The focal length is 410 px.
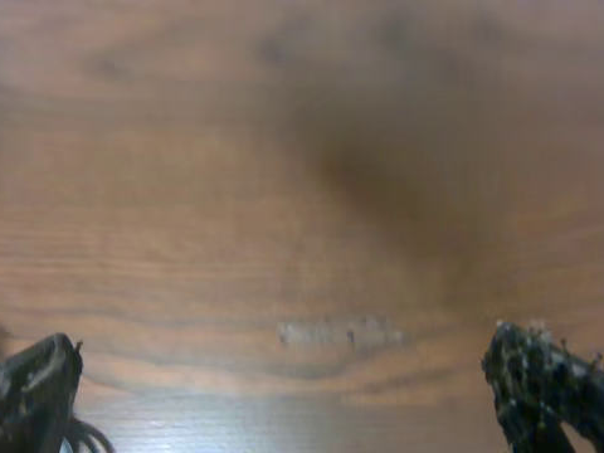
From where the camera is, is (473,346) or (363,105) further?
(363,105)

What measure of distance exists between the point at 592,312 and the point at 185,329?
0.273 metres

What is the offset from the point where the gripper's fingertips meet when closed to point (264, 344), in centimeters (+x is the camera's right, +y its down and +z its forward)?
(-1.8, 4.5, 17.9)

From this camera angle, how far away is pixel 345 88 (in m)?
0.314

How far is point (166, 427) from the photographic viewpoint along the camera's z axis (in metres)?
0.260

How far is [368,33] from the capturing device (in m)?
0.325

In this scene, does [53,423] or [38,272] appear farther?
[38,272]

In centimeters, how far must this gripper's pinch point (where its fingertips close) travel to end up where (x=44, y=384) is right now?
4.8

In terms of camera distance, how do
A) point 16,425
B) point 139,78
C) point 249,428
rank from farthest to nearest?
point 139,78 > point 249,428 > point 16,425

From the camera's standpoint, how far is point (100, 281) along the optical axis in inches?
10.94

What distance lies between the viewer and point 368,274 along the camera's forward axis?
28.5 cm

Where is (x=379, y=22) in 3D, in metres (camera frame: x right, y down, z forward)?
(0.061, -0.162, 0.327)

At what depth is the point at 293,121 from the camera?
30.7cm

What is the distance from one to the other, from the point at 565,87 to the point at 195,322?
0.323m

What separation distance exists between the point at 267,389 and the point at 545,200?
0.234m

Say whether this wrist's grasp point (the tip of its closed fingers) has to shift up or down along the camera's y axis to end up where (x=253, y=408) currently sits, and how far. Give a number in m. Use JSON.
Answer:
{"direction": "down", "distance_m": 0.084}

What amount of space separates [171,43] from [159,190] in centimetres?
12.3

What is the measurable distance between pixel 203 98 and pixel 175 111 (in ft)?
0.077

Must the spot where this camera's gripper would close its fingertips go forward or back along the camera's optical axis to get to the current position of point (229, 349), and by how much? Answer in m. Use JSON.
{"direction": "forward", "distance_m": 0.177}

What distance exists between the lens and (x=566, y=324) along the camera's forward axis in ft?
0.930

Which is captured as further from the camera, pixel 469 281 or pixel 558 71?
pixel 558 71

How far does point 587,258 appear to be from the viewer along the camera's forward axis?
293mm

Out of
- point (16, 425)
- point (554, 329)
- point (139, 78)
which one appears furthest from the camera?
point (139, 78)

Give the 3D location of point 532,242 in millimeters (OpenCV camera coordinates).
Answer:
(159, 11, 294)

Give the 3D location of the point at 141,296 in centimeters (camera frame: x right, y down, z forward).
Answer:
(-11.2, 4.9, 27.7)

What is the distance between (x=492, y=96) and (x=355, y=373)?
8.94 inches

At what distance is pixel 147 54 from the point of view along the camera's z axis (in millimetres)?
315
